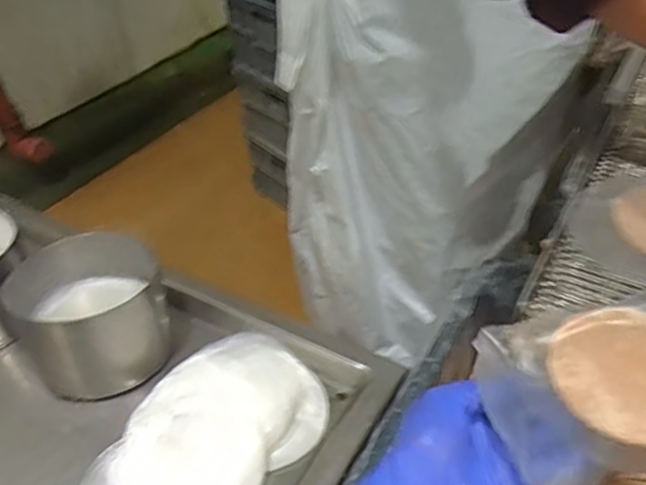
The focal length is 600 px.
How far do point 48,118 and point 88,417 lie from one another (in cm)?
225.5

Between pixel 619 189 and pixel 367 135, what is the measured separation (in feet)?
1.105

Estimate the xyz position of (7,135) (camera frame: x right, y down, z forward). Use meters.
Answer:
(-1.254, -0.424, 2.360)

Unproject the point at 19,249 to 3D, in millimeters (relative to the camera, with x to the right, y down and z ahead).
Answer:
(-340, 9, 664)

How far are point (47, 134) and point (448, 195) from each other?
2.127m

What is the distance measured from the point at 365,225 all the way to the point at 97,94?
229.0 cm

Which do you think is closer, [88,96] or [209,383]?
[209,383]

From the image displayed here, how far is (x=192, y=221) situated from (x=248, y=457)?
4.944ft

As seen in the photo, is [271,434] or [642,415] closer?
[642,415]

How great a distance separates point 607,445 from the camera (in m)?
0.329

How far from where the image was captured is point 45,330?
551 mm

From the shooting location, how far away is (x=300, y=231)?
0.932 m

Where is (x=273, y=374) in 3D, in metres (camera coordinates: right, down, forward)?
(-0.049, 0.128, 0.580)

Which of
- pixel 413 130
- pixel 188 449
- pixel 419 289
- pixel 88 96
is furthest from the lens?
pixel 88 96

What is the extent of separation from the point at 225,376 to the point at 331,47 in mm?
403

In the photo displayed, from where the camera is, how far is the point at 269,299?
204.4 cm

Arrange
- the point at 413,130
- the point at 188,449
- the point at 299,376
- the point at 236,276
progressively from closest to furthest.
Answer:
the point at 188,449 → the point at 299,376 → the point at 413,130 → the point at 236,276

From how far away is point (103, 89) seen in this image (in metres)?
2.734

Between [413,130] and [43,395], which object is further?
[413,130]

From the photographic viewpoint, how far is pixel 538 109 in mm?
693

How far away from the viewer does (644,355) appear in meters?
0.351

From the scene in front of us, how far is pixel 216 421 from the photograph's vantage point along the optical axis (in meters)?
0.549

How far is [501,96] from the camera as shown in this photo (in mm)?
644
